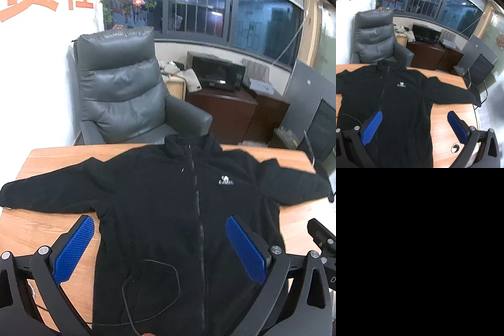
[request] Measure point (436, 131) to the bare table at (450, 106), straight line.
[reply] 19.2 cm
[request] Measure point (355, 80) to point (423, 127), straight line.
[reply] 48.0 cm
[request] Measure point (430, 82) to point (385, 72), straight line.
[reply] 30.2 cm
